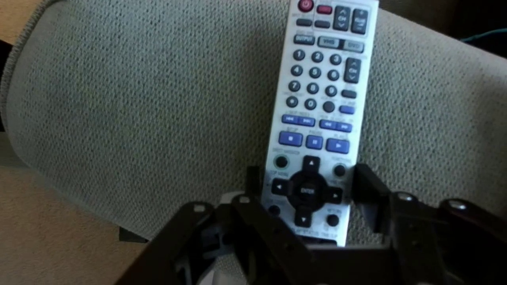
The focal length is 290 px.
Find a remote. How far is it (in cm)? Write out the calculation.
Position in the image: (319, 115)
Opposite edges: (273, 111), (361, 123)
Span in the image = √((361 - 273)² + (123 - 111)²) = 89 px
Physical span ≈ 5.0 cm
Distance = focal length × physical span / span in the image = 290 × 5.0 / 89 = 16.3 cm
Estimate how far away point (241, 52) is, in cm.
19.6
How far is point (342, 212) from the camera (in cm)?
16.2
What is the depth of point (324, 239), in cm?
16.3
